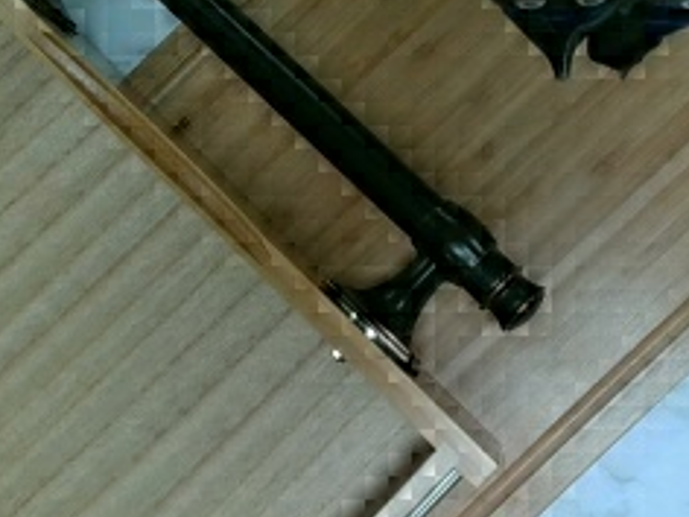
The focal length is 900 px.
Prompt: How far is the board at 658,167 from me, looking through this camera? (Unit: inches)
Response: 16.3 inches

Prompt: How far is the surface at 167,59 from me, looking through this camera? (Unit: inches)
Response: 18.4 inches

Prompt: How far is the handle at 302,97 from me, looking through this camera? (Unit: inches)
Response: 15.1 inches

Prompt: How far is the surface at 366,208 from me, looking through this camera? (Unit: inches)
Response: 17.4 inches

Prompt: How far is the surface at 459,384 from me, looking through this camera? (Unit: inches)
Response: 16.8 inches

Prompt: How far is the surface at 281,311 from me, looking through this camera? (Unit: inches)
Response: 17.4 inches

